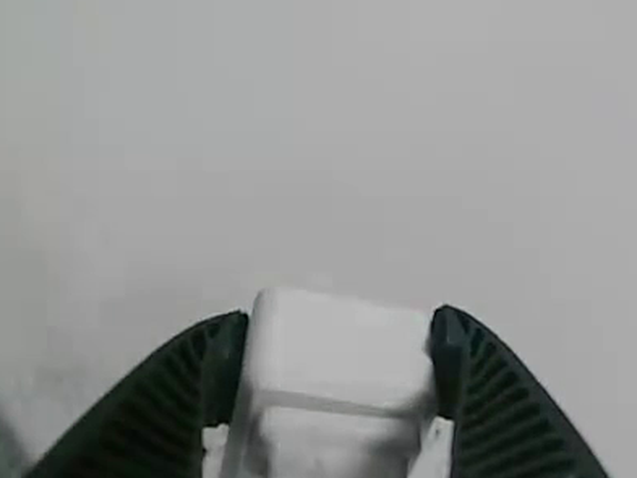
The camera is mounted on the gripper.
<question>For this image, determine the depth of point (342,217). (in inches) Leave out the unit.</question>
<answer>11.9</answer>
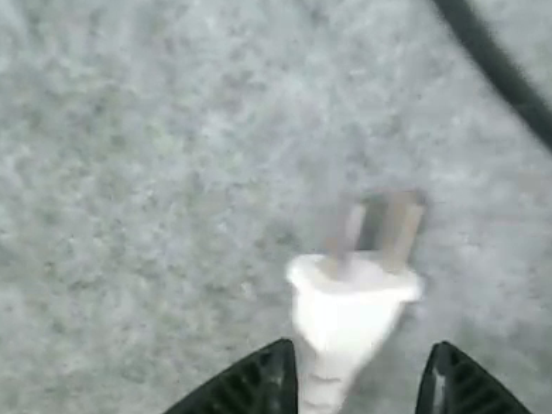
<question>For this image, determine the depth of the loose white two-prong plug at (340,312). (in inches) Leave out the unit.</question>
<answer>4.7</answer>
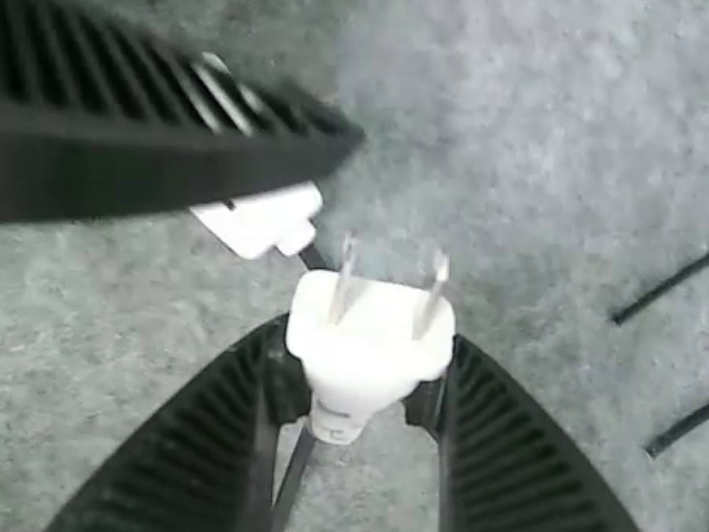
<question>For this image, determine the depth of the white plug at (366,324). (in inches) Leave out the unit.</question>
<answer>4.5</answer>
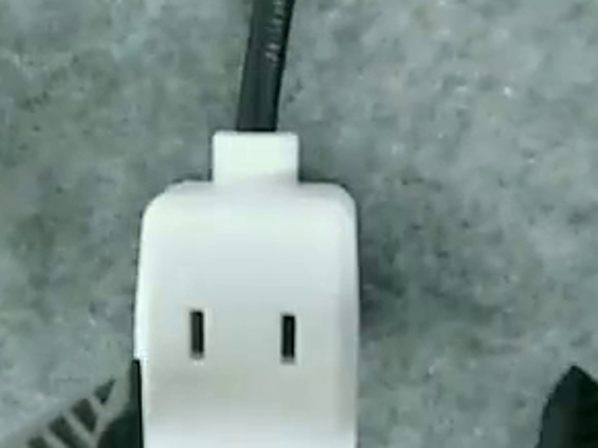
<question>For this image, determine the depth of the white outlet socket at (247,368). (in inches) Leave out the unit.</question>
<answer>4.8</answer>
